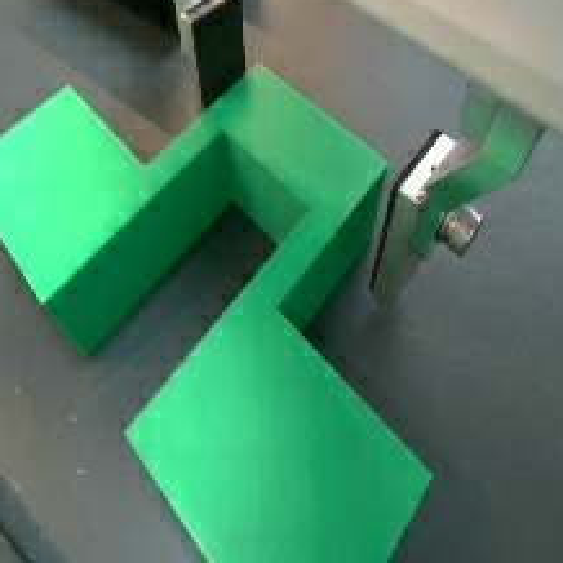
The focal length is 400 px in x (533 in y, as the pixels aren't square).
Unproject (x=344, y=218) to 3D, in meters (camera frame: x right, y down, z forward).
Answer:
(0.022, -0.016, 0.137)

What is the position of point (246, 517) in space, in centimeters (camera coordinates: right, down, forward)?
(-0.9, 4.3, 9.9)

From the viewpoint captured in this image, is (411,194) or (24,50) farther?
(24,50)

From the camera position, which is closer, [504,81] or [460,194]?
[504,81]

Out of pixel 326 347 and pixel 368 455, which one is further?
pixel 326 347

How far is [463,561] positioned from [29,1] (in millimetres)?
295

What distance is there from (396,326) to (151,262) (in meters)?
0.093

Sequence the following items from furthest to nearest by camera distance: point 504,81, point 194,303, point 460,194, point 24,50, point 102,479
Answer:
1. point 24,50
2. point 194,303
3. point 102,479
4. point 460,194
5. point 504,81

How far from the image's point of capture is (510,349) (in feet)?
0.452

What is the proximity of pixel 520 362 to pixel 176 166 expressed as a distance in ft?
0.431

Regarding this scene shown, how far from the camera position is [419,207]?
0.110m

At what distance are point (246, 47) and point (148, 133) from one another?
0.208ft

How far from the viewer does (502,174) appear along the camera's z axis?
0.092m

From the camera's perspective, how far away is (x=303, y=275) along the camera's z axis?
0.130 m

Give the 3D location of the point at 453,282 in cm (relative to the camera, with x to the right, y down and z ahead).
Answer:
(6.3, 0.0, 14.9)

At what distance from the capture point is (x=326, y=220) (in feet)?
0.450

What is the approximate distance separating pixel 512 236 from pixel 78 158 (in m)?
0.169

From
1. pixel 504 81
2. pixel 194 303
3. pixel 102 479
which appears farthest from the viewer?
pixel 194 303

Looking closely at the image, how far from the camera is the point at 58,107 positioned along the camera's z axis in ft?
0.540

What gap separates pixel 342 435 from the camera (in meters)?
0.107

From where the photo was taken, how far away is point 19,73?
20.5 cm

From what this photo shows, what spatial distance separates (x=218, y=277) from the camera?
15.2 cm

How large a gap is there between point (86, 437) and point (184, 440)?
1.74 inches
